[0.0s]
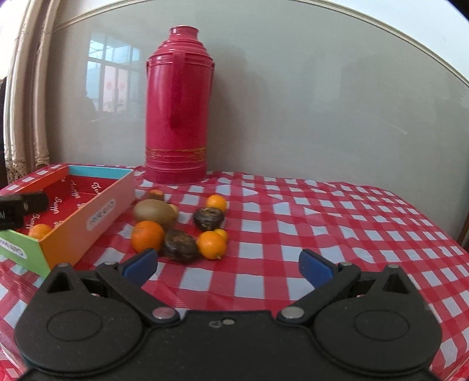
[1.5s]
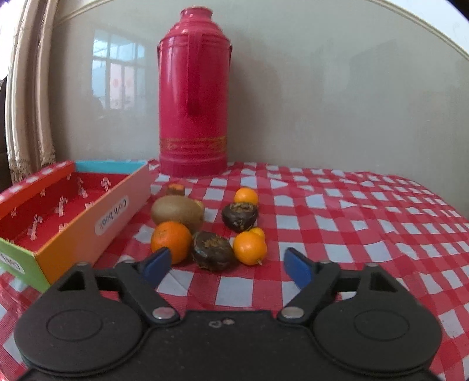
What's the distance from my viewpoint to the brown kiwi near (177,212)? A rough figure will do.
0.22 m.
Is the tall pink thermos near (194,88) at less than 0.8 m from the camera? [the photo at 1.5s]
yes
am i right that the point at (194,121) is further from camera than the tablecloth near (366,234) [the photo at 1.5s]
yes
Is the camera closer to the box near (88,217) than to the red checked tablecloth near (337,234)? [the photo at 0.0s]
yes
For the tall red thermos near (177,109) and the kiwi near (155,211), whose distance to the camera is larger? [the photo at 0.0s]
That would be the tall red thermos.
